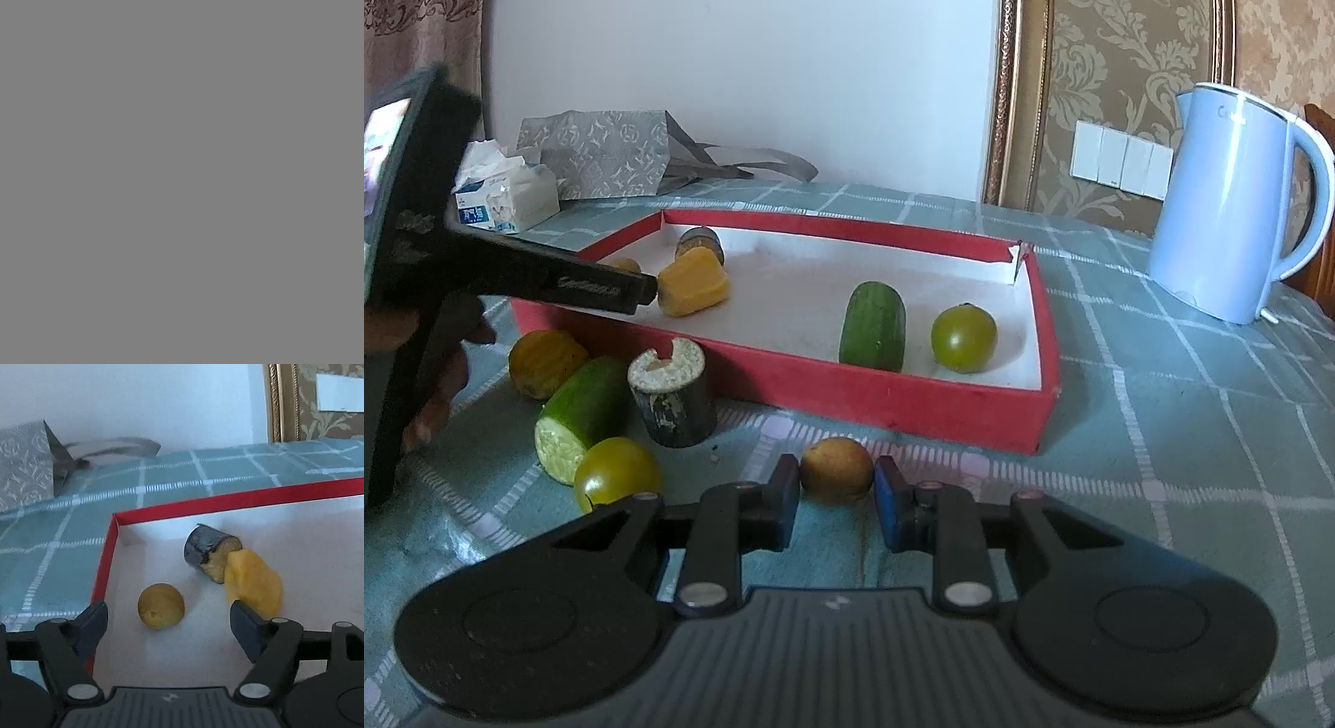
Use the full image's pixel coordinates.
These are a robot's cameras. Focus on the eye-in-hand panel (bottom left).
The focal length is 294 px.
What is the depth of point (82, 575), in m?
0.248
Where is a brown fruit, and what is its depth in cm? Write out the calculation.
Location: (161, 606)
Opposite edges: (138, 611), (184, 601)
Size in pixels = sqrt((184 - 138)**2 + (611 - 601)**2) = 47 px
Actual size ~ 2.9 cm
Distance = focal length * actual size / size in pixels = 294 * 2.9 / 47 = 18.1 cm
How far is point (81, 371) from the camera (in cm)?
58.4
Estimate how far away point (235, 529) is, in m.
0.271
